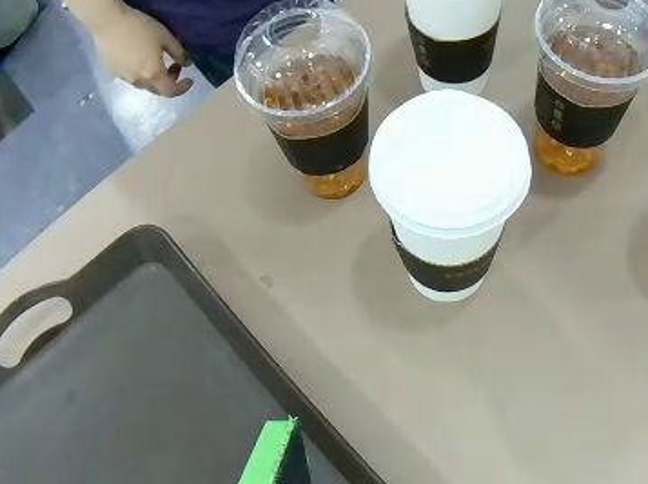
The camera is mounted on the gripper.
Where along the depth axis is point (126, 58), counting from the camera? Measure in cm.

It's roughly 68.0cm from the lens.

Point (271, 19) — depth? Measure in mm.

It's about 405mm away.

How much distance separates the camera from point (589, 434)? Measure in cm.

Close to 43.0cm.

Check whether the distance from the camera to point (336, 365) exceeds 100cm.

No

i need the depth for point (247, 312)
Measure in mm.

Roughly 512mm from the viewpoint.

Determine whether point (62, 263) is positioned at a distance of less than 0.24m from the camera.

No

